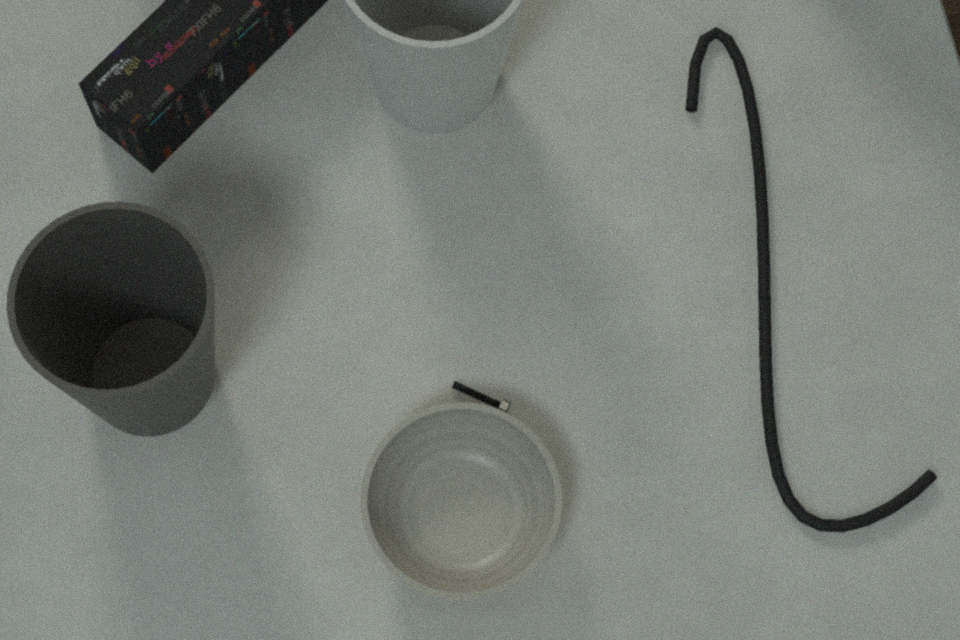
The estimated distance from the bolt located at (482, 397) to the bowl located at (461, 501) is 2 inches.
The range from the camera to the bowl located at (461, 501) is 31 inches.
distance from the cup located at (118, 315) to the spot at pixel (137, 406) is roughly 3 inches
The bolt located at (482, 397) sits 32 inches from the camera.
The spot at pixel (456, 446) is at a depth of 32 inches.
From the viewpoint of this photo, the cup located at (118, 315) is 32 inches away.
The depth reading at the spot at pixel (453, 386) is 32 inches.
